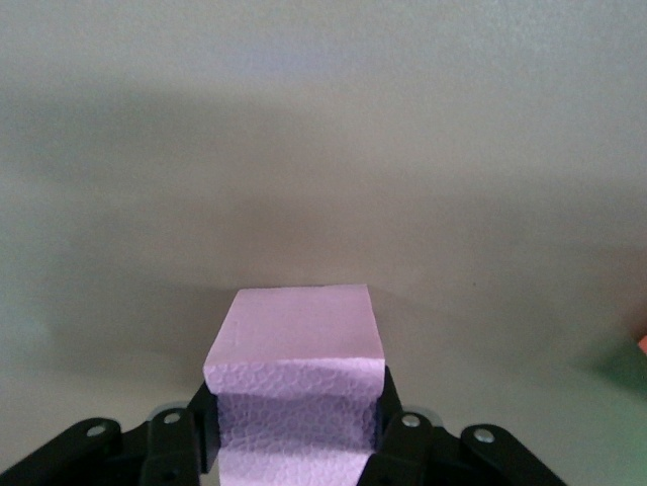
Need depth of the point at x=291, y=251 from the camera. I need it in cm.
17.0 cm
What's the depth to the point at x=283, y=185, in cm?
15.8 cm
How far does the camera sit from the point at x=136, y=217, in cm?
16.6 cm
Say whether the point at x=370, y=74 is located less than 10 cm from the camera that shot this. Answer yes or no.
No
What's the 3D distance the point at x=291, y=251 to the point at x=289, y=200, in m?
0.023 m
